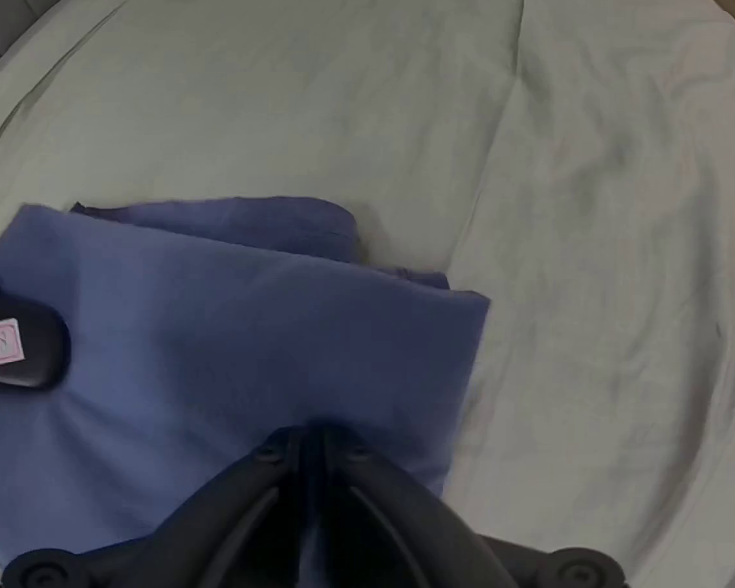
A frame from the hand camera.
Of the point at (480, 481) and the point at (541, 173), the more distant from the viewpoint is the point at (541, 173).
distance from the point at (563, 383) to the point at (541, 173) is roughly 4 inches
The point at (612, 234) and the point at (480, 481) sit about 5 inches from each other.
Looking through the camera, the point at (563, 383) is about 5 inches away.
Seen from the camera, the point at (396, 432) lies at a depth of 4 inches.
